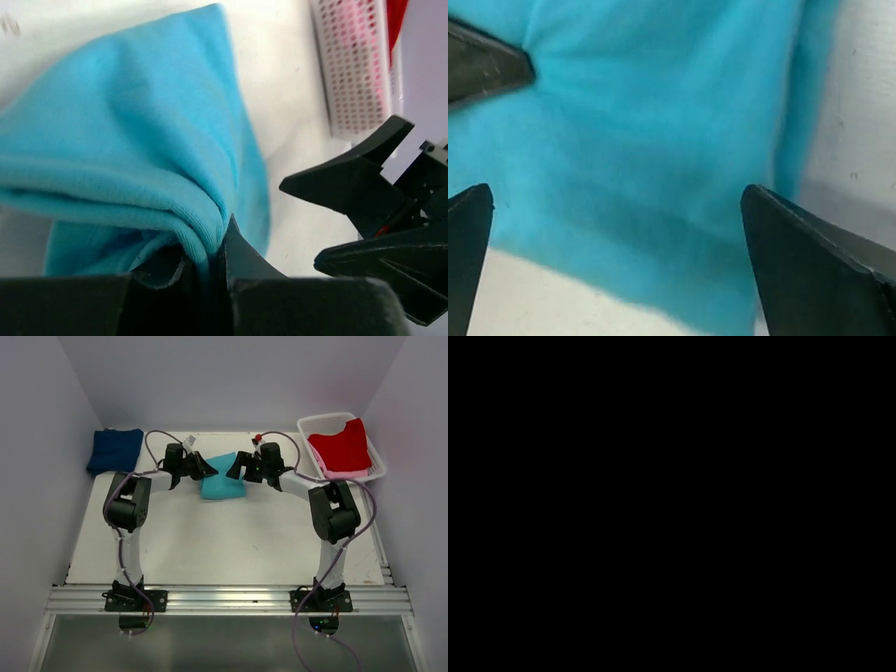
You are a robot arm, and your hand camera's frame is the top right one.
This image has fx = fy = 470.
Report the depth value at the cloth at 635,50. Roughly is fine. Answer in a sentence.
That's 7 inches.

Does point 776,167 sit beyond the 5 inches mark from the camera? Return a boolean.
True

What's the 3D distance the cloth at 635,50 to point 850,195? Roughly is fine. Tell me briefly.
~4 inches

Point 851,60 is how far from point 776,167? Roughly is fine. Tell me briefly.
~2 inches

